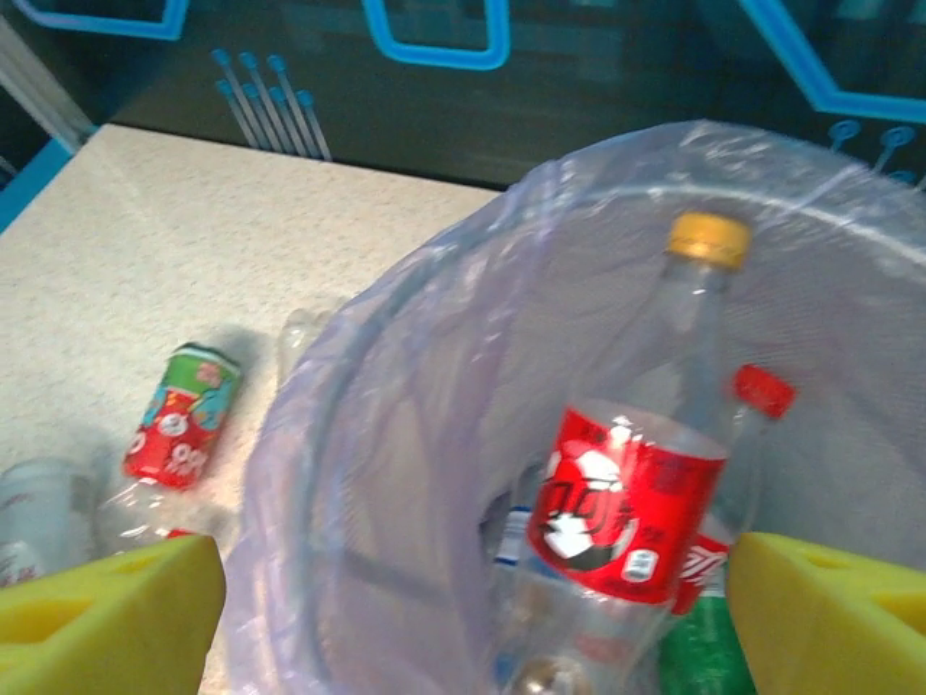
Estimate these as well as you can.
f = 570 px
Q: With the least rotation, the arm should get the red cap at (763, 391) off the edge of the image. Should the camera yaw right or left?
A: left
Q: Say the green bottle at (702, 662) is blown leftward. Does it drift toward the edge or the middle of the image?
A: the middle
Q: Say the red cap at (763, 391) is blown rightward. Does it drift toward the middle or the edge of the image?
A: the edge
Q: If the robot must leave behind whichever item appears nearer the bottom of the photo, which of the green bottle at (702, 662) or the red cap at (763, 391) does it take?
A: the red cap
